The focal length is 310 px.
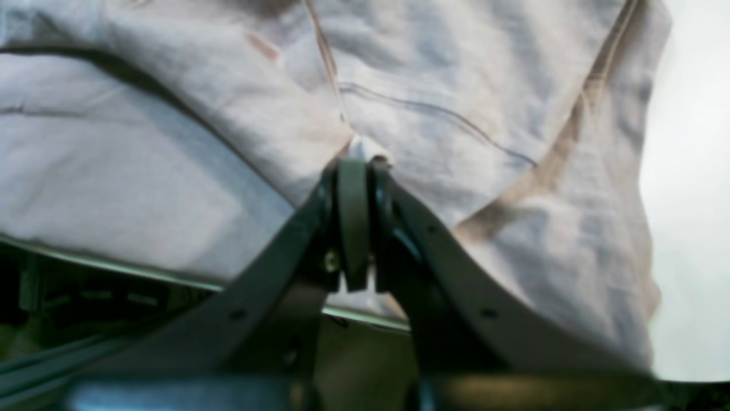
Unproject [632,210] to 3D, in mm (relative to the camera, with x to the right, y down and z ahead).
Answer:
(122, 2, 142)

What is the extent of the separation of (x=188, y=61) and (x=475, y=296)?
5.57 inches

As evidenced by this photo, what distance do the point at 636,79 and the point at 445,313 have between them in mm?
163

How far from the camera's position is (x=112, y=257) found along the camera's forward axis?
0.489 ft

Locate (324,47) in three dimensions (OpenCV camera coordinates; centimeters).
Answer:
(-1.9, -7.2, 14.2)

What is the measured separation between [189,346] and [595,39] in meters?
0.19

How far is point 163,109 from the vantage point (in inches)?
6.22

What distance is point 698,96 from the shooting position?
0.486 feet

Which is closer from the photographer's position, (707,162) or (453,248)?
(453,248)

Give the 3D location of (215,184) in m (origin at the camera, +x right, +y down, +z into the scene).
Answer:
(-0.073, -0.011, 0.153)

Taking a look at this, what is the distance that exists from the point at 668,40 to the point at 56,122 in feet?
1.02

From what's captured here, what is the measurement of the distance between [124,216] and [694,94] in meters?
0.28

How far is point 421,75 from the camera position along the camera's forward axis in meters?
0.14

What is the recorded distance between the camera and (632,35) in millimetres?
150

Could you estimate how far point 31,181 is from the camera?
15.4cm

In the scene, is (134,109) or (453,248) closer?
(453,248)

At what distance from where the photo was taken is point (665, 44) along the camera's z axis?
151mm

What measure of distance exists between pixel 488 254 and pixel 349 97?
0.293 feet

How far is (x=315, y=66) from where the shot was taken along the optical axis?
0.457 ft

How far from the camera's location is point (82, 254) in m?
0.15

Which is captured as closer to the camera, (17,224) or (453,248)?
(453,248)
